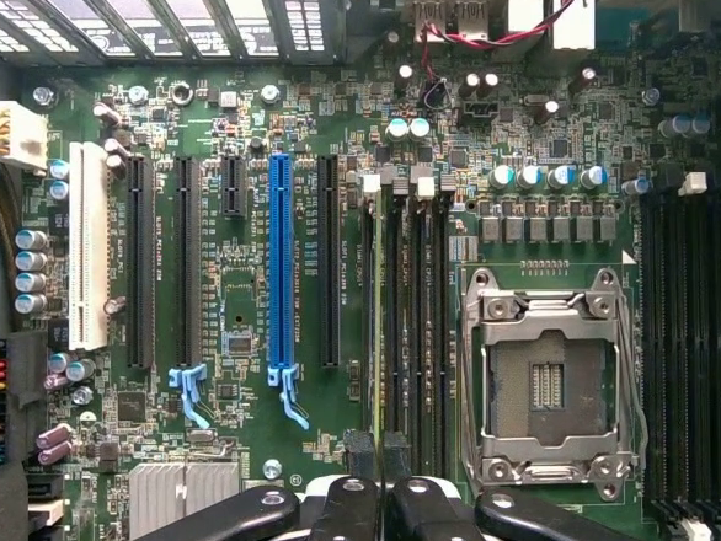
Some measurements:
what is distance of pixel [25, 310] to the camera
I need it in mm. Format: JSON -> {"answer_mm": 200}
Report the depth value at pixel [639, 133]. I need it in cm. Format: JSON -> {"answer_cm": 21.9}
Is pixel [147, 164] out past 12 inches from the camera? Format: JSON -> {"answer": false}
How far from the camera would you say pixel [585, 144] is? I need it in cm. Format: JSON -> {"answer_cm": 21.8}
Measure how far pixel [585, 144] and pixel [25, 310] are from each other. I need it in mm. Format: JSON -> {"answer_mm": 254}
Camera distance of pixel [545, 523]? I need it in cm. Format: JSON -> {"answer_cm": 8.4}
